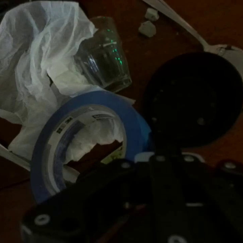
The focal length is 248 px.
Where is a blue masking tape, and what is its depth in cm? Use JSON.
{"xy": [134, 127], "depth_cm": 16.7}
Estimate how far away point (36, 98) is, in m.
0.225
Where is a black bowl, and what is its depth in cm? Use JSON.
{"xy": [192, 101], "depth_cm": 23.4}
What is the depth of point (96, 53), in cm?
22.9
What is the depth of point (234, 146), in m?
0.243
